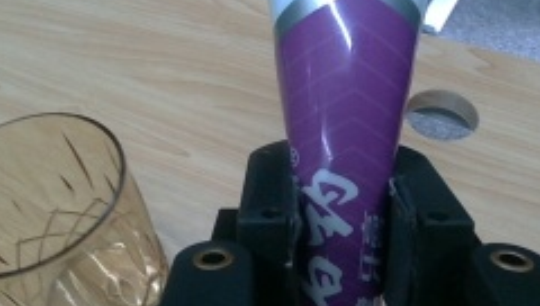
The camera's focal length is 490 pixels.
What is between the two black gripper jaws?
A shiny tube with light lettering is between the gripper jaws.
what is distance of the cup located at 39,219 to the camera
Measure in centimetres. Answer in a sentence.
The picture puts the cup located at 39,219 at a depth of 24.7 centimeters.
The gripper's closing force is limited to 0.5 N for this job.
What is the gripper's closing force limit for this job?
The closing force limit is 0.5 N.
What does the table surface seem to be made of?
It seems to be made of wood or a wood-look laminate.
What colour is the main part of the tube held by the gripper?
Purple
